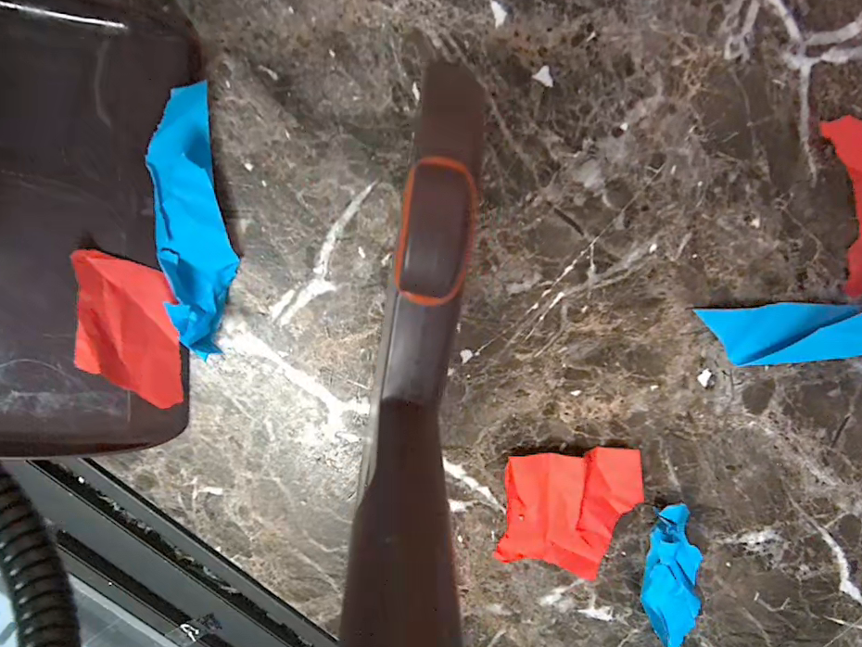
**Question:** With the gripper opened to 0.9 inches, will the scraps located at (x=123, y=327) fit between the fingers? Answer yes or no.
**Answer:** No.

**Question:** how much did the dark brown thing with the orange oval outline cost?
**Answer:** i can't tell what it cost from a photo.

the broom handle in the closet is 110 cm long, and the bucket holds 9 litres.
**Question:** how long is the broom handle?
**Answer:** the broom handle is 110 cm long.

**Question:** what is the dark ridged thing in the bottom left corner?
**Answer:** it looks like a flexible ribbed hose or cable sleeve.

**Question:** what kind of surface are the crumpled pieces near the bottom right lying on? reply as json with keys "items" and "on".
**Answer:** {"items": "crumpled pieces", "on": "brown marble-patterned surface"}

